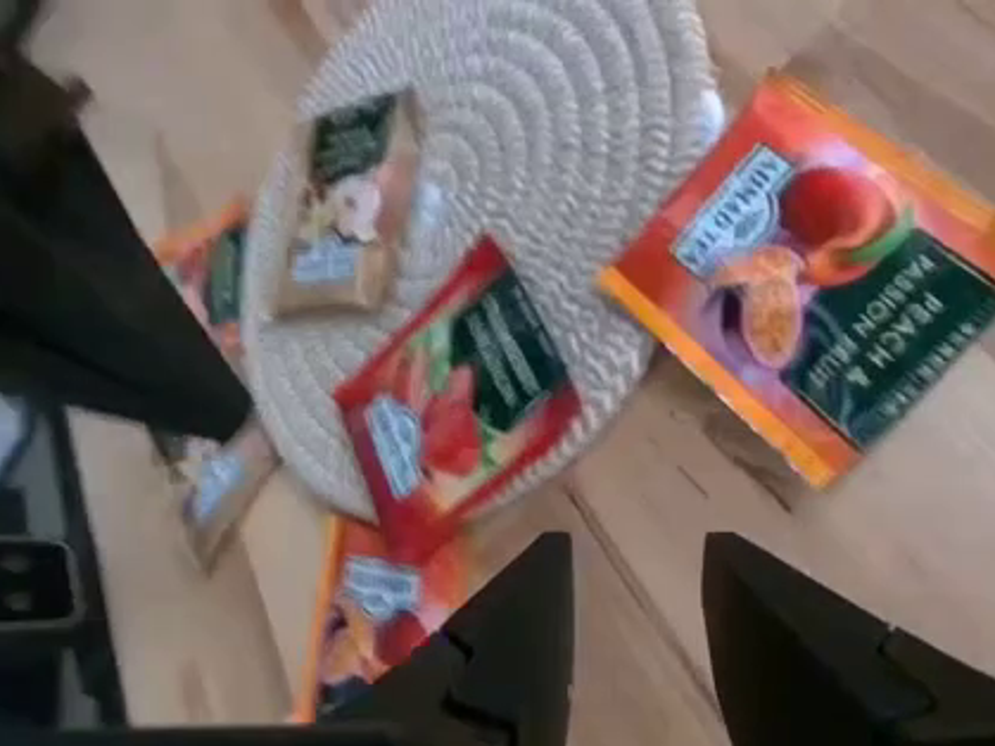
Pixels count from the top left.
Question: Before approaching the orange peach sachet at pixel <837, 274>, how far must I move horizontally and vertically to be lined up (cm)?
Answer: right: 4.5, up: 2.8

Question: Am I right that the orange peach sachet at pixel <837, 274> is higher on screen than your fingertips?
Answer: yes

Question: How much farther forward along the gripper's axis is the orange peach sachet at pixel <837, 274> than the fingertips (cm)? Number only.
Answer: 7.2

